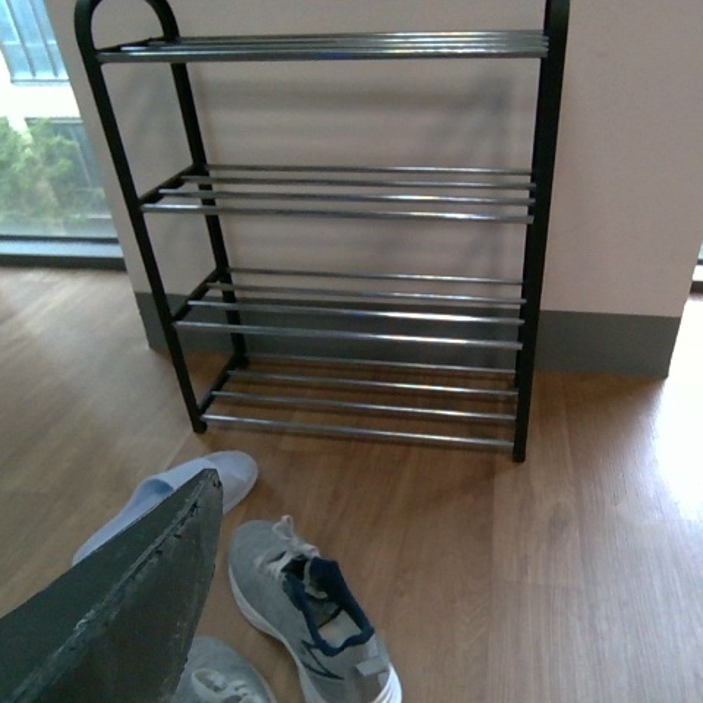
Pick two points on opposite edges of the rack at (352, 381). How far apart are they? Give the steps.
Real size ~ 48.0 cm
Opposite edges: (134, 230), (547, 230)
Size in the image = 547 - 134 = 413 px
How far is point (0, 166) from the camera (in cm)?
139.6
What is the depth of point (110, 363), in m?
1.056
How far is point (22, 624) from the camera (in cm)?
6.5
